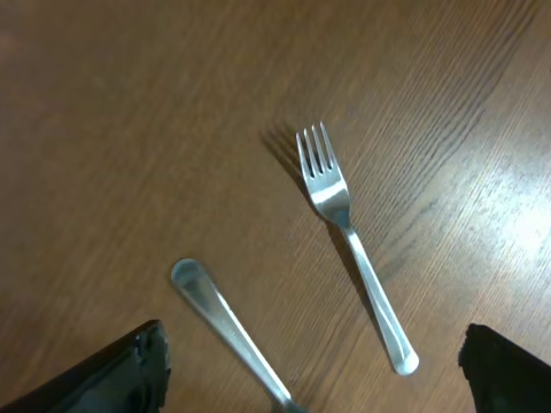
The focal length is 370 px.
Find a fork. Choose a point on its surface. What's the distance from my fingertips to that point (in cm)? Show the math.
Where the fingertips would meet: at (313, 341), depth ≈ 9.5 cm
Fork: at (324, 179), depth ≈ 24.8 cm
Forward = object depth - fingertip depth = 24.8 - 9.5 = 15.3 cm
Right of the fingertips ≈ 0.7 cm
Down from the fingertips ≈ -5.2 cm
Straight-line distance = √(forward² + right² + down²) = √(15.3² + 0.7² + (-5.2)²) = 16.2 cm
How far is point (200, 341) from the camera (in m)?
0.24
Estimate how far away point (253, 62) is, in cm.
23.9
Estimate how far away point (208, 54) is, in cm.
23.3
